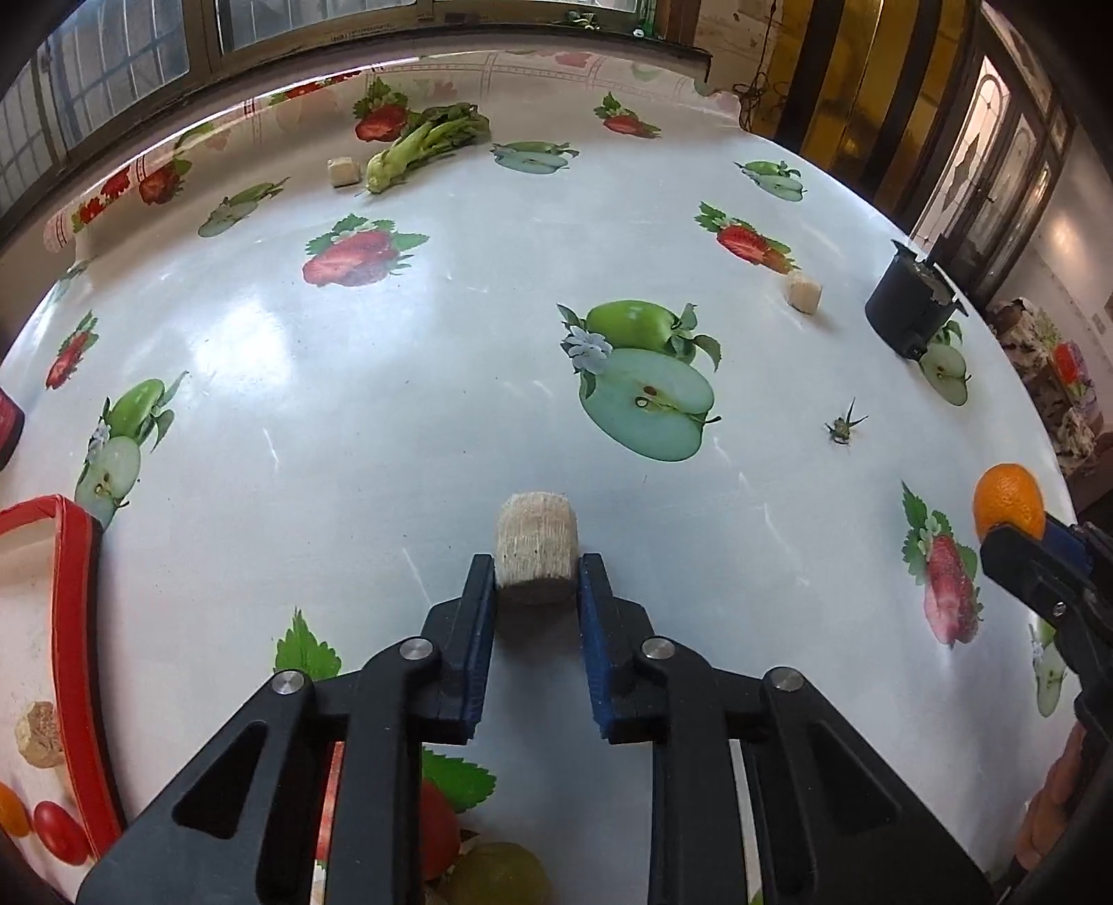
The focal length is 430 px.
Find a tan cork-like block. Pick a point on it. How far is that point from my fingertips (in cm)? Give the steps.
Where the fingertips would meet: pixel (533, 568), depth ≈ 13.1 cm
Tan cork-like block: pixel (535, 547), depth ≈ 11.0 cm
Ahead = object depth − fingertip depth = 11.0 − 13.1 = -2.1 cm
Right of the fingertips ≈ 0.1 cm
Down from the fingertips ≈ -1.1 cm
Distance = √(ahead² + right² + down²) = √((-2.1)² + 0.1² + (-1.1)²) = 2.4 cm
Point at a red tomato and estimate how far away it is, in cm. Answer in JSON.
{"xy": [437, 821], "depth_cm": 7.6}
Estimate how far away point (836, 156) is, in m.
0.74
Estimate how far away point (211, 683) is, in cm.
10.0
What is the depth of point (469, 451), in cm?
15.2
